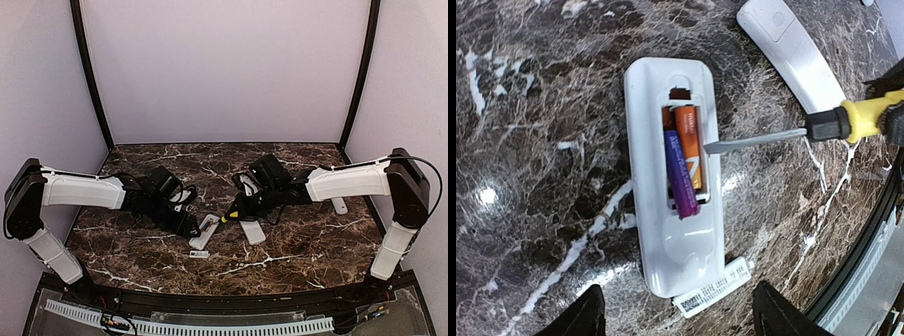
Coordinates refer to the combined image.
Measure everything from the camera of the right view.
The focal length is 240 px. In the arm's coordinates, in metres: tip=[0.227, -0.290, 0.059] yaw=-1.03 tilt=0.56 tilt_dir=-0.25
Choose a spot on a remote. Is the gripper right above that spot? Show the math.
Remote: pixel (645, 175)
Spot straight below the gripper: (657, 271)
Error right in the picture ≈ -0.005 m
Error up in the picture ≈ 0.050 m
Picture right, in the arm's axes = (cos(yaw), sin(yaw)) = (cos(-1.03), sin(-1.03)) = (0.515, -0.857)
Picture up, in the arm's axes = (-sin(yaw), cos(yaw)) = (0.857, 0.515)
Move = error right * picture right + error up * picture up = -0.005 * (0.515, -0.857) + 0.050 * (0.857, 0.515) = (0.040, 0.030) m
Target = tip + move = (0.227, -0.290) + (0.040, 0.030) = (0.267, -0.260) m
Length of the move = sqrt(0.040^2 + 0.030^2) = 0.050 m
Lined up (within 0.02 m)? 0.050 >= 0.02, so no
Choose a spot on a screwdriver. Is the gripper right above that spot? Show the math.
Screwdriver: pixel (848, 120)
Spot straight below the gripper: (657, 271)
Error right in the picture ≈ 0.062 m
Error up in the picture ≈ 0.072 m
Picture right, in the arm's axes = (cos(yaw), sin(yaw)) = (cos(-1.03), sin(-1.03)) = (0.515, -0.857)
Picture up, in the arm's axes = (-sin(yaw), cos(yaw)) = (0.857, 0.515)
Move = error right * picture right + error up * picture up = 0.062 * (0.515, -0.857) + 0.072 * (0.857, 0.515) = (0.094, -0.016) m
Target = tip + move = (0.227, -0.290) + (0.094, -0.016) = (0.321, -0.306) m
Length of the move = sqrt(0.094^2 + (-0.016)^2) = 0.095 m
Lined up (within 0.02 m)? 0.095 >= 0.02, so no
